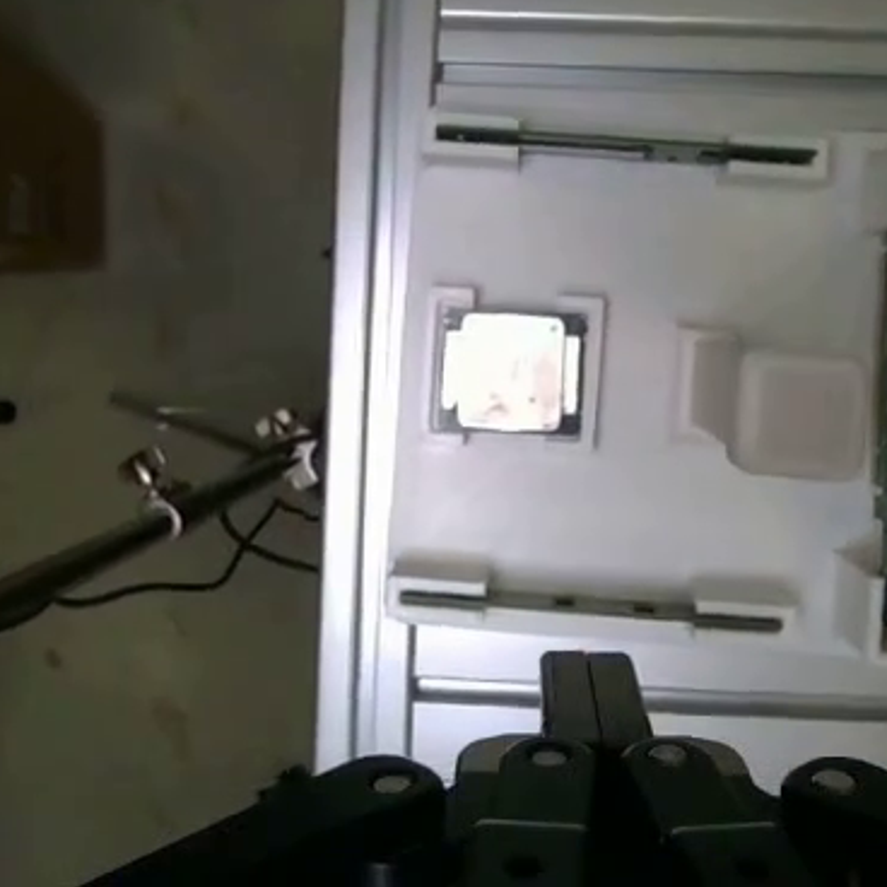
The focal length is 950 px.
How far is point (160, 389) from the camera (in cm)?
124.0
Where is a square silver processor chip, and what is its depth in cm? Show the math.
Location: (509, 367)
Edge pixels: (441, 369), (578, 376)
Span in the image = sqrt((578 - 441)^2 + (376 - 369)^2) = 137 px
Actual span ≈ 5.0 cm
Depth = focal length * actual span / span in the image = 950 * 5.0 / 137 = 34.7 cm
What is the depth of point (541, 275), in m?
0.36
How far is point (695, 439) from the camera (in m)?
0.35
